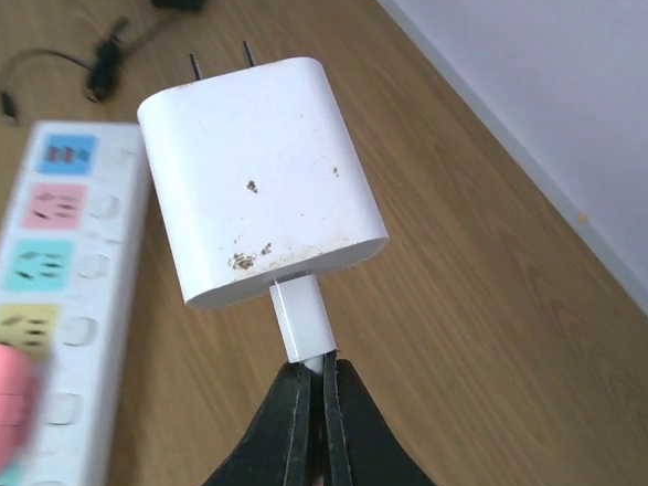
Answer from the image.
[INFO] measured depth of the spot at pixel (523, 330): 31.7 cm
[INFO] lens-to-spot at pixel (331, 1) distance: 45.1 cm
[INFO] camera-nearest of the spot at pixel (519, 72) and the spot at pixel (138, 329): The spot at pixel (138, 329)
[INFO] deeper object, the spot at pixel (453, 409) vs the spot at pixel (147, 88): The spot at pixel (147, 88)
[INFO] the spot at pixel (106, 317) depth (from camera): 25.2 cm
